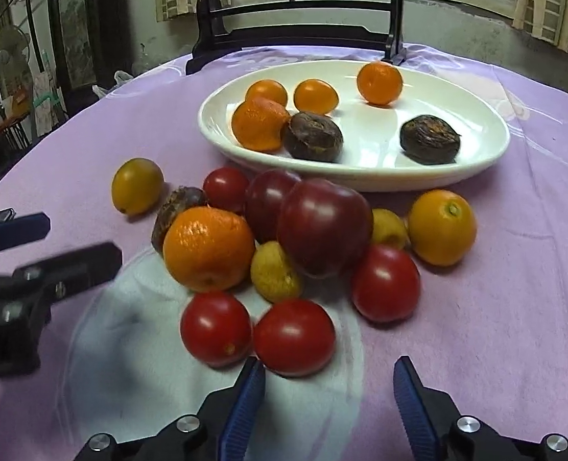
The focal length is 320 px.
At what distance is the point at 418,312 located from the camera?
13.1 centimetres

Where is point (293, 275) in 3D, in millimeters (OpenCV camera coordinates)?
(4, 20, 136)

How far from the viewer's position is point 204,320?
0.379 feet

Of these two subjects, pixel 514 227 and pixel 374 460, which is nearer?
pixel 374 460

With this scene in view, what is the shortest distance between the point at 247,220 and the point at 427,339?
0.332 feet

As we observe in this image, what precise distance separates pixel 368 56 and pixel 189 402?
0.519 m

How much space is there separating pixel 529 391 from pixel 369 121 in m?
0.241

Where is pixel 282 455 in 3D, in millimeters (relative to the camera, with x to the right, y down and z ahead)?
(-3, 82, 95)

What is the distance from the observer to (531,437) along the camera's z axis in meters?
0.077

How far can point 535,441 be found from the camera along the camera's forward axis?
7.5 centimetres

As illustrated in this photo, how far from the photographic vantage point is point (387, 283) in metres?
0.118

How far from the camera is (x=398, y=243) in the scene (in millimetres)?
144

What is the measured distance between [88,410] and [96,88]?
1388 mm

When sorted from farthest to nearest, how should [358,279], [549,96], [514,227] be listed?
[549,96], [514,227], [358,279]

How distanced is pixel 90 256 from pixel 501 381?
0.184m

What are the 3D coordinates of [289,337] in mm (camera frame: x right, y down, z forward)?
(2, 38, 108)

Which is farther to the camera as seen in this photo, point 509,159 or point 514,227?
point 509,159

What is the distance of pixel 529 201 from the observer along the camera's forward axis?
0.584ft

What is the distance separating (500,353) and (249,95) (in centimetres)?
25.7

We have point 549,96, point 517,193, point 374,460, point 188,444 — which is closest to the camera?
point 188,444

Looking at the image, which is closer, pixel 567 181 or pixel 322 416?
pixel 322 416

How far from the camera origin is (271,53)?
499 mm

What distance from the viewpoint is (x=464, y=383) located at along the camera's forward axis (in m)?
0.103
